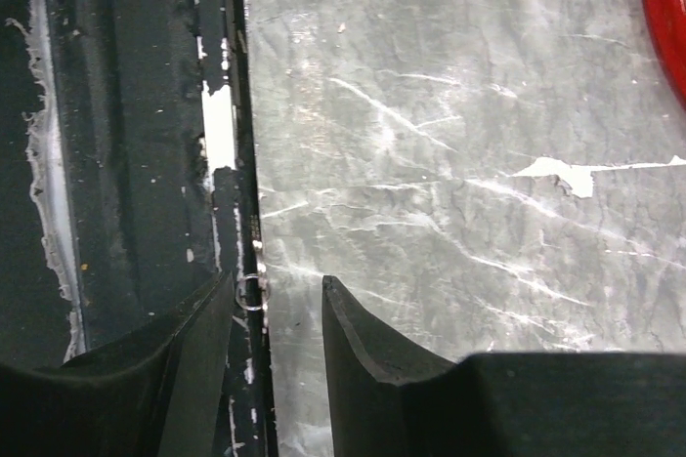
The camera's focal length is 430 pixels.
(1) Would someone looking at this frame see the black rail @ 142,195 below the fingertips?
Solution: no
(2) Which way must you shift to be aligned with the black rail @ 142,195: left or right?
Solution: left
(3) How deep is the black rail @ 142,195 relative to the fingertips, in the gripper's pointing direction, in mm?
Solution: around 28 mm
